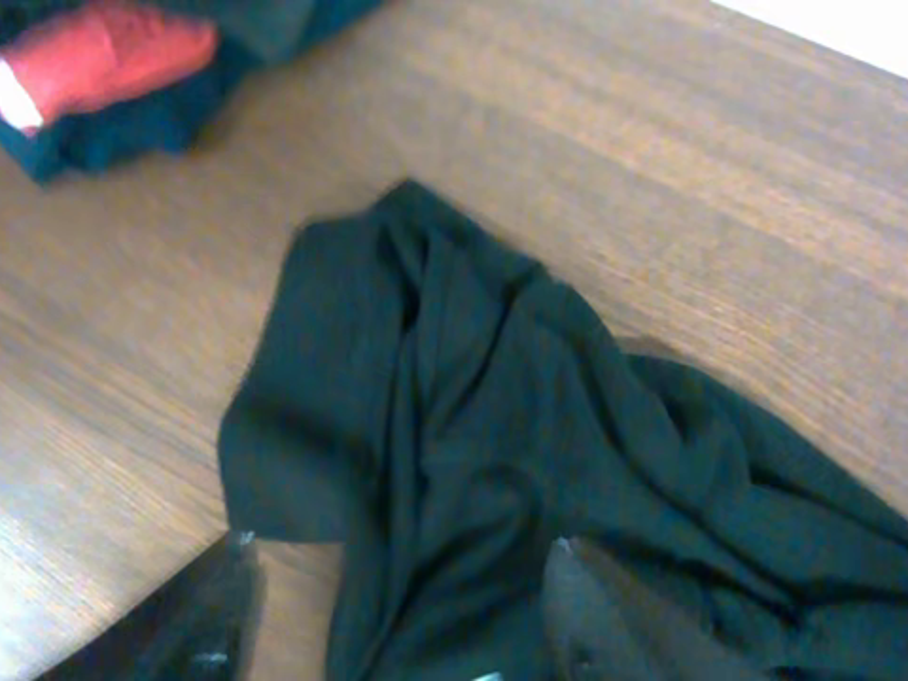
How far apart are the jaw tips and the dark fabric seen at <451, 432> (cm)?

18.8

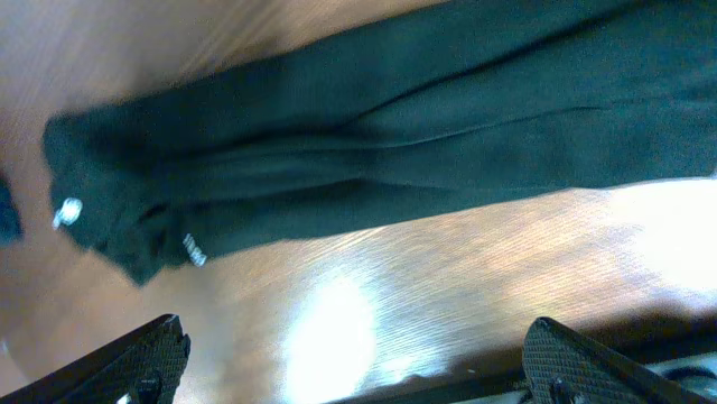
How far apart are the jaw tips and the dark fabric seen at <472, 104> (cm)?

17.3

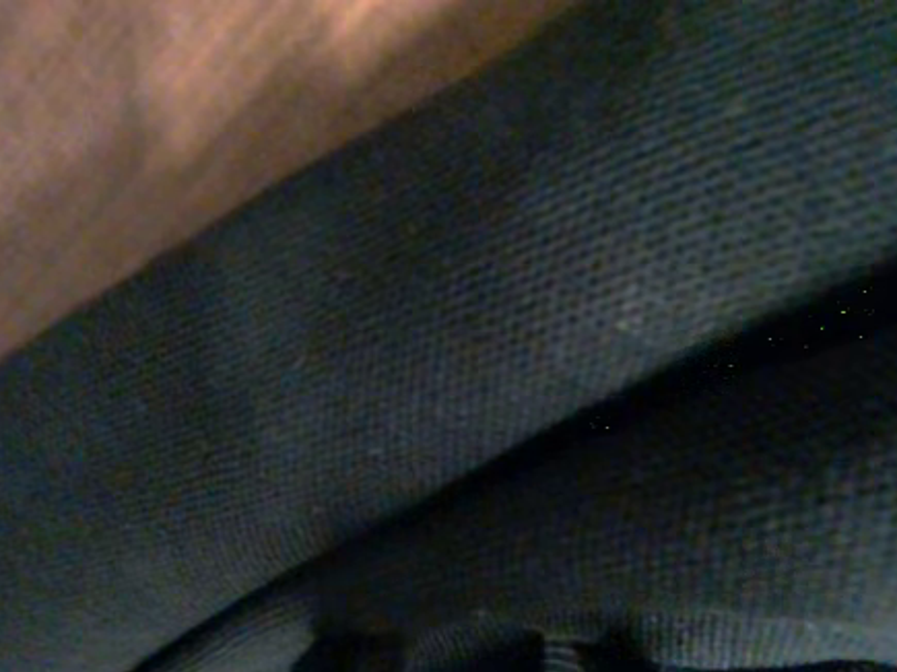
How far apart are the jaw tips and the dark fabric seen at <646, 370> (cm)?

4.6

